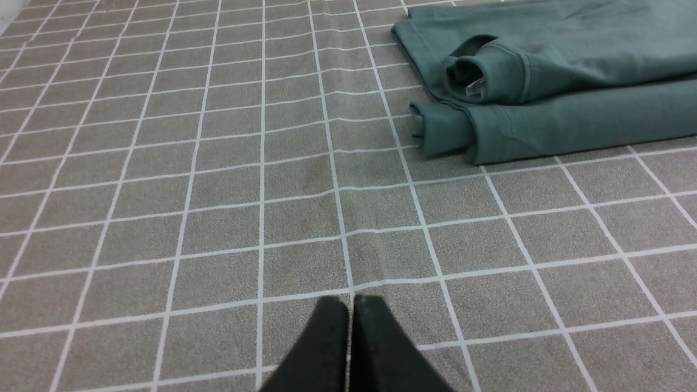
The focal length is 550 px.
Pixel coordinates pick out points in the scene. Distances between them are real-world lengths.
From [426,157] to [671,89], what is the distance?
0.160 m

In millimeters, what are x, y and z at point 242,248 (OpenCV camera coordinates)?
(-61, 30, 312)

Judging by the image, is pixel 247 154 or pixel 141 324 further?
pixel 247 154

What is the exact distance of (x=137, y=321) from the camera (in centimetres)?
27.8

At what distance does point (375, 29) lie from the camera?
520 mm

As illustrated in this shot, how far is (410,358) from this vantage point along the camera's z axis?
0.289 ft

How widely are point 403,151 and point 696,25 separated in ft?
0.763

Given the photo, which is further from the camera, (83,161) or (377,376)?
(83,161)

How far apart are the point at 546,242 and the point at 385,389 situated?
0.799 ft

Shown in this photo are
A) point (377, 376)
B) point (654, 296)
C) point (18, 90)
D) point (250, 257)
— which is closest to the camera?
point (377, 376)

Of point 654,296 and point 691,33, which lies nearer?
point 654,296

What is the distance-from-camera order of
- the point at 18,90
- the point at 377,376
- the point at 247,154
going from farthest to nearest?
the point at 18,90 → the point at 247,154 → the point at 377,376

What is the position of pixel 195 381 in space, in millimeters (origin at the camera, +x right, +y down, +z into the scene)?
(-70, 85, 250)

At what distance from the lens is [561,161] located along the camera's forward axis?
0.353 metres

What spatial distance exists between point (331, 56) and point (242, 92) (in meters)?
0.089

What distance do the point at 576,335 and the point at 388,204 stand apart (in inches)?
4.96

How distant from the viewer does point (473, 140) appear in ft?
1.158

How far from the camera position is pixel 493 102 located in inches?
14.35

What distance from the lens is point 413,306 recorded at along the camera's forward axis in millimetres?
274

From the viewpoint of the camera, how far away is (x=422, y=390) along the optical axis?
0.078 m

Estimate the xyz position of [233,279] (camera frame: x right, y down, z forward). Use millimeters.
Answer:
(-62, 45, 295)

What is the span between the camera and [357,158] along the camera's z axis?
36.7 cm

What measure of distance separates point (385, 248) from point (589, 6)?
14.18 inches
